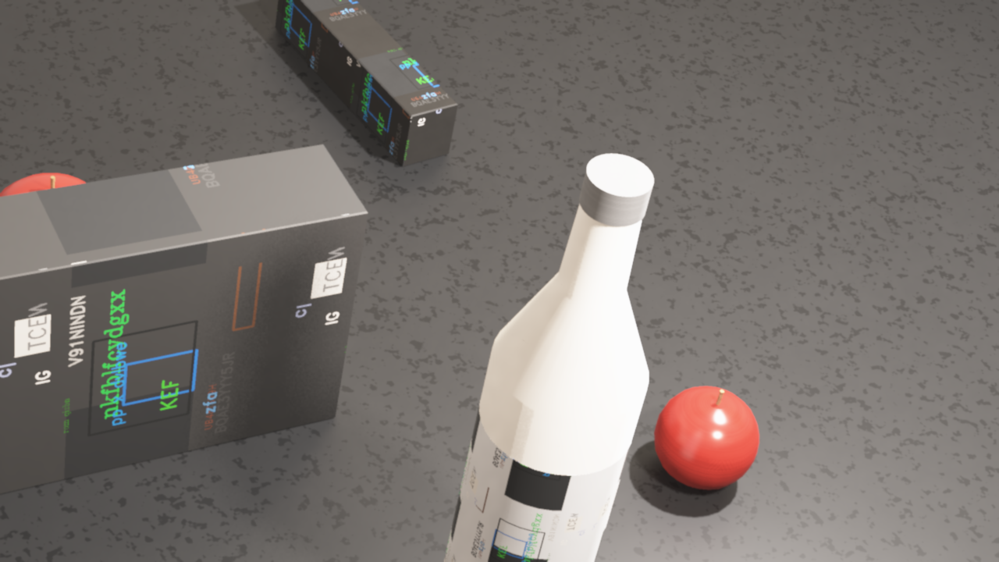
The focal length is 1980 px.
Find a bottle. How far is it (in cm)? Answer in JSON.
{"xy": [561, 393], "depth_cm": 90.8}
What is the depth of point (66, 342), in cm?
101.2
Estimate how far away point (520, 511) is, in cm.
95.4
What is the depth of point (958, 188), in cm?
143.2
